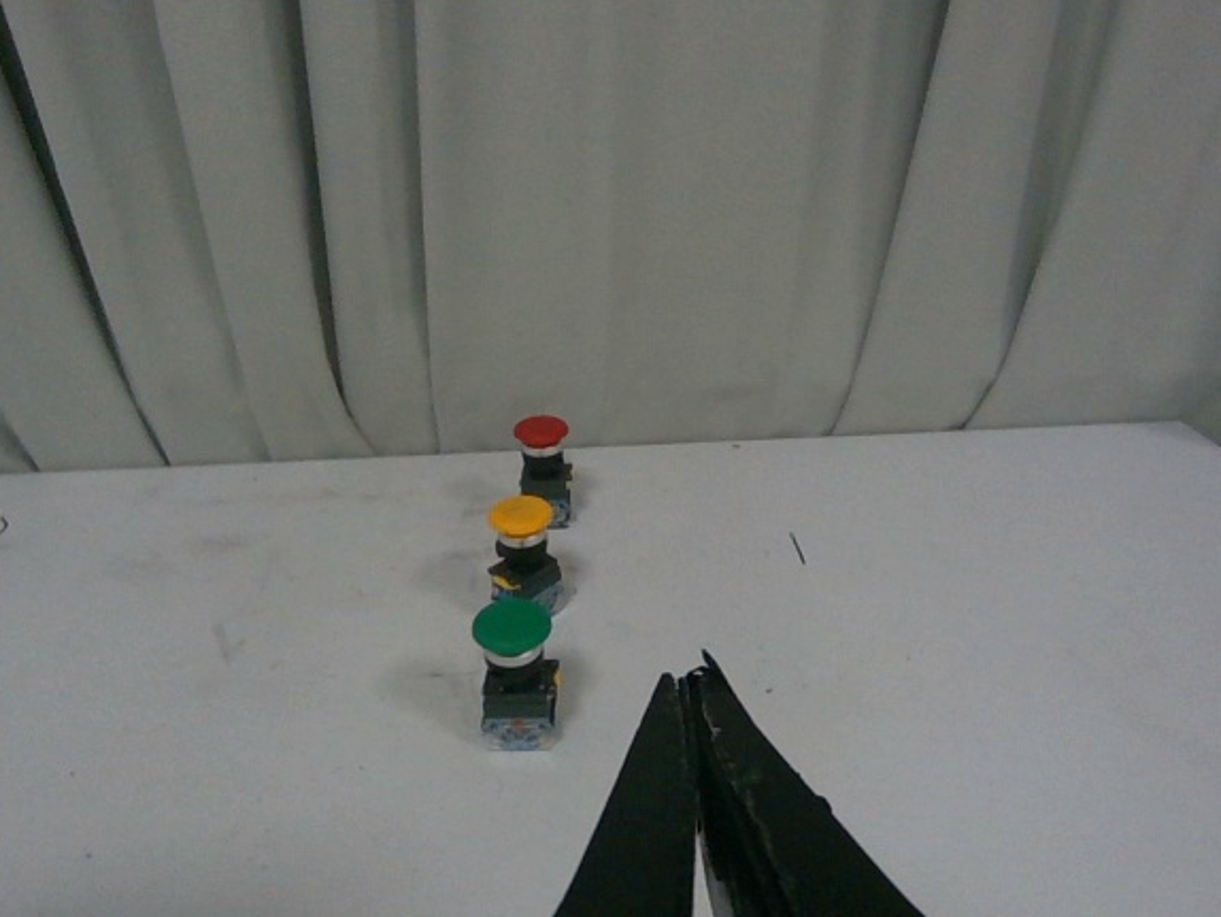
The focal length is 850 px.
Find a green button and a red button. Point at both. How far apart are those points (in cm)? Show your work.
Green button: pixel (509, 626), depth: about 40.2 cm
Red button: pixel (543, 430), depth: about 58.4 cm
Difference across the image: about 10.8 cm
Depth difference = 58.4 - 40.2 = 18.2 cm
Total distance = sqrt(difference across the image^2 + depth difference^2) = sqrt(10.8^2 + 18.2^2) = 21.2 cm
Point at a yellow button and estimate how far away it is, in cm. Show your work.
Position in the image: (520, 515)
Opposite edges: (490, 517), (552, 517)
Size in the image = 552 - 490 = 62 px
Actual size: about 3.6 cm
Depth = focal length * actual size / size in the image = 850 * 3.6 / 62 = 49.4 cm
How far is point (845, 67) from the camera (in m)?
0.55
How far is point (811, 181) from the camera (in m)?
0.59
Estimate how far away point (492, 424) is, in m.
0.70
